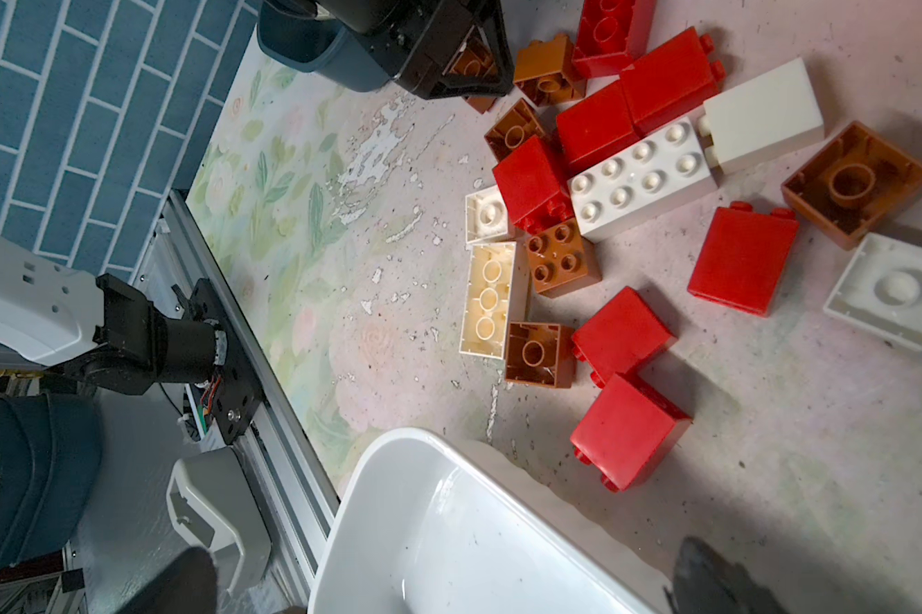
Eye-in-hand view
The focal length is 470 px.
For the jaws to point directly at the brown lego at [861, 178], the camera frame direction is up.
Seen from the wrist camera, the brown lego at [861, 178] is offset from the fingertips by 17 cm to the right.
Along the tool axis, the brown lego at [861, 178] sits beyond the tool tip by 12 cm.
